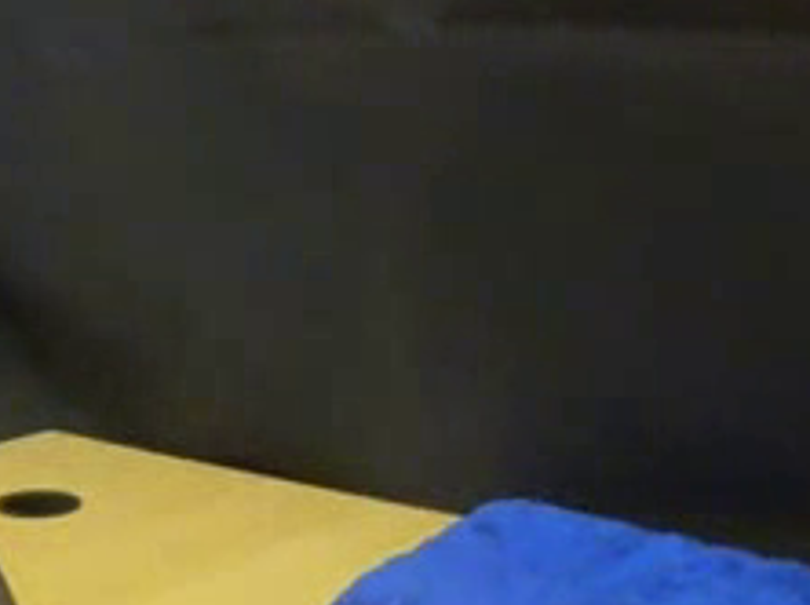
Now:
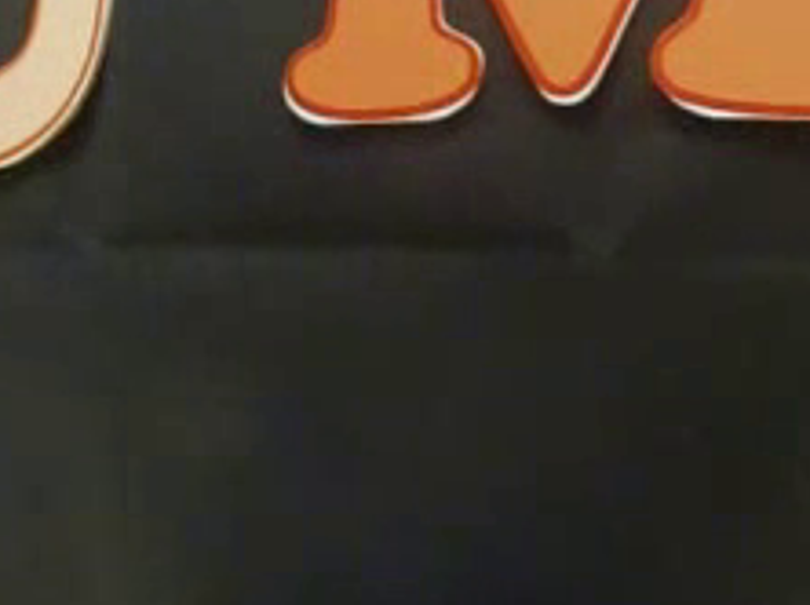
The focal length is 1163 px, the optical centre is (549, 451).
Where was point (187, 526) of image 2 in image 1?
[518, 344]
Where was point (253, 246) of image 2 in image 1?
[622, 33]
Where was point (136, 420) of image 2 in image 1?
[466, 224]
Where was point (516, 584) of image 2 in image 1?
out of view
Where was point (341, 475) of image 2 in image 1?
[710, 292]
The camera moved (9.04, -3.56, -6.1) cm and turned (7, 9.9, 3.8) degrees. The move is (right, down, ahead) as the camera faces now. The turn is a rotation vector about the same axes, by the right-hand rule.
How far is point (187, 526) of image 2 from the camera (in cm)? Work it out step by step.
In image 1: (518, 344)
Lens distortion: too large to triangulate
Depth ≈ 66.5 cm
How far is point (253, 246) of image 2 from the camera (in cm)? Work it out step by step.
In image 1: (622, 33)
Lens distortion: too large to triangulate
Depth ≈ 61.7 cm
